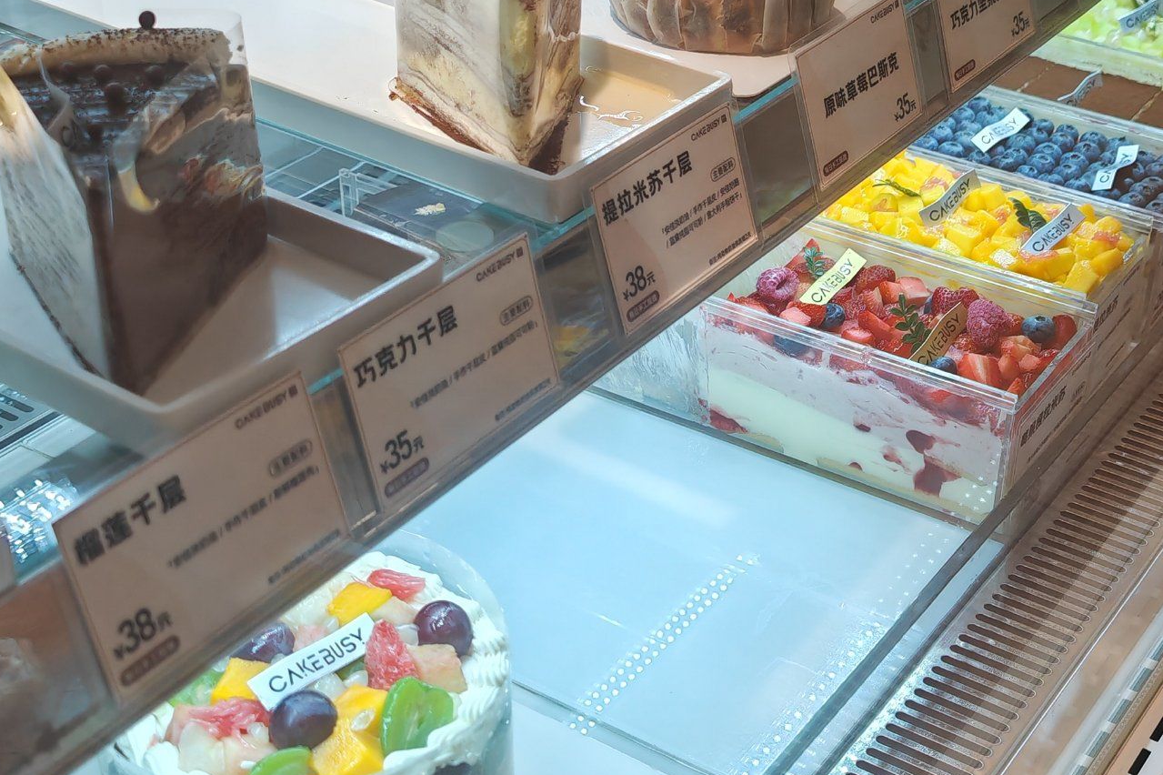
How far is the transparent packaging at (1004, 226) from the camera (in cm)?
117.5
